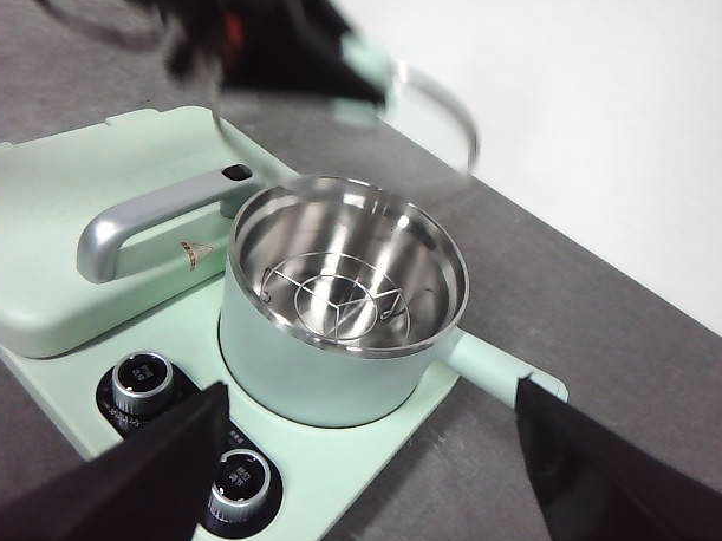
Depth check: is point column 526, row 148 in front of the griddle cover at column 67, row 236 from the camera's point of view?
No.
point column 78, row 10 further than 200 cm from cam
No.
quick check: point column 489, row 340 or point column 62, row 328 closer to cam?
Point column 62, row 328.
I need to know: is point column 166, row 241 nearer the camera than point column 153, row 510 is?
No.
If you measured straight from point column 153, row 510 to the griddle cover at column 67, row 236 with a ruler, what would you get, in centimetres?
31.5 cm.
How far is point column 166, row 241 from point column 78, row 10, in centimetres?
58.9 cm.
